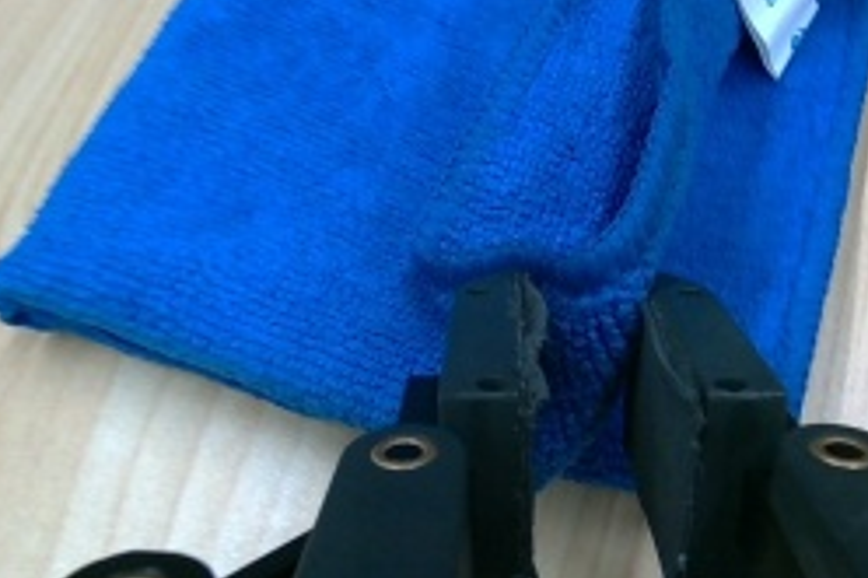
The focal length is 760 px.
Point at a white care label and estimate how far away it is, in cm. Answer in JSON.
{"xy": [789, 12], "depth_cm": 15.0}
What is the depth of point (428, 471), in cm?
7.2
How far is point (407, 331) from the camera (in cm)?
12.7
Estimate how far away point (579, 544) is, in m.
0.125
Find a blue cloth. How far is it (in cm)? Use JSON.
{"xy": [414, 113], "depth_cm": 16.0}
